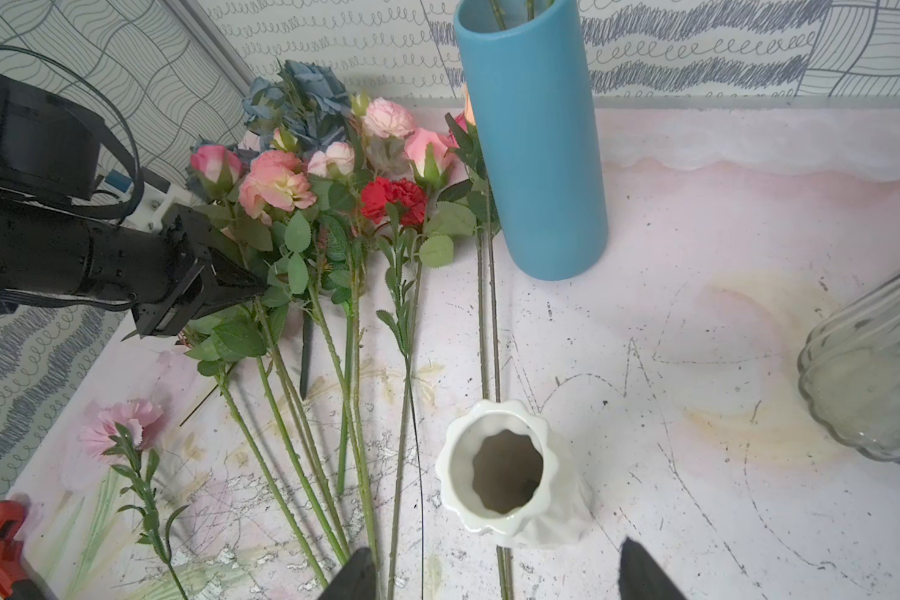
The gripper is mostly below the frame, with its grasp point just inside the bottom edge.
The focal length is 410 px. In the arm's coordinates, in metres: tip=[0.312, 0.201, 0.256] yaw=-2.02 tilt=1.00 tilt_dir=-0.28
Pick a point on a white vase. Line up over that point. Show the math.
White vase: at (532, 523)
Where the gripper would land: (577, 579)
Offset right in the image ≈ -0.003 m
Offset up in the image ≈ 0.016 m
Image right, in the arm's axes = (cos(yaw), sin(yaw)) = (cos(-2.02), sin(-2.02)) = (-0.434, -0.901)
Image up, in the arm's axes = (-sin(yaw), cos(yaw)) = (0.901, -0.434)
Move = offset right · image right + offset up · image up = -0.003 · (-0.434, -0.901) + 0.016 · (0.901, -0.434) = (0.016, -0.004) m
New position = tip + move = (0.312, 0.201) + (0.016, -0.004) = (0.328, 0.197) m
Distance to move = √(0.016² + (-0.004)²) = 0.016 m
Lined up to begin with (within 0.02 m)? 0.016 < 0.02, so yes
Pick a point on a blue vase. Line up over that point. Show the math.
Blue vase: at (524, 64)
Where the gripper would land: (577, 579)
Offset right in the image ≈ 0.009 m (measured in the arm's xy plane; from this camera angle, the point appears left of the landing spot)
Offset up in the image ≈ 0.235 m
Image right, in the arm's axes = (cos(yaw), sin(yaw)) = (cos(-2.02), sin(-2.02)) = (-0.434, -0.901)
Image up, in the arm's axes = (-sin(yaw), cos(yaw)) = (0.901, -0.434)
Move = offset right · image right + offset up · image up = 0.009 · (-0.434, -0.901) + 0.235 · (0.901, -0.434) = (0.208, -0.110) m
New position = tip + move = (0.312, 0.201) + (0.208, -0.110) = (0.520, 0.091) m
Distance to move = √(0.208² + (-0.110)²) = 0.235 m
Lined up to begin with (within 0.02 m)? 0.235 ≥ 0.02, so no
